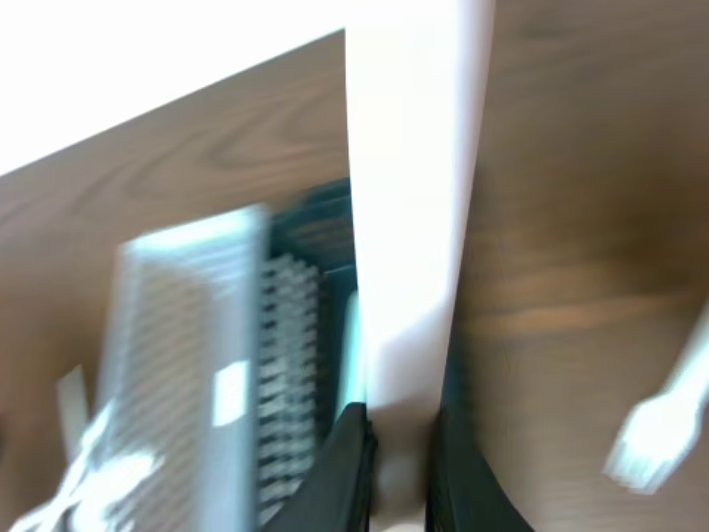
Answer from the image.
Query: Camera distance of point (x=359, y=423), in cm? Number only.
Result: 8.5
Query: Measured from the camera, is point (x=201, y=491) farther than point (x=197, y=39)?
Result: no
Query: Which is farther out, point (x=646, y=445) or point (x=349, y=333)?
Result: point (x=349, y=333)
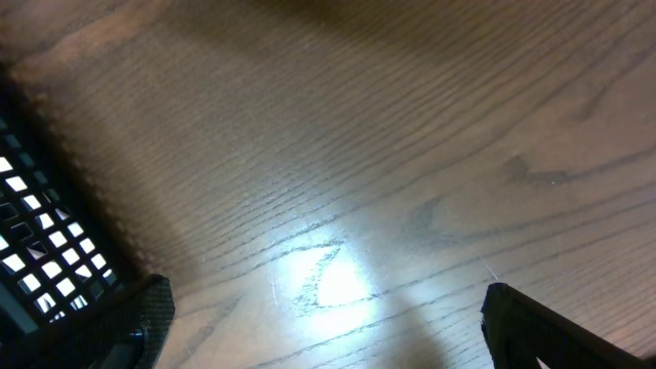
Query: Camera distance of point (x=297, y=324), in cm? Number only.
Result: 24.9
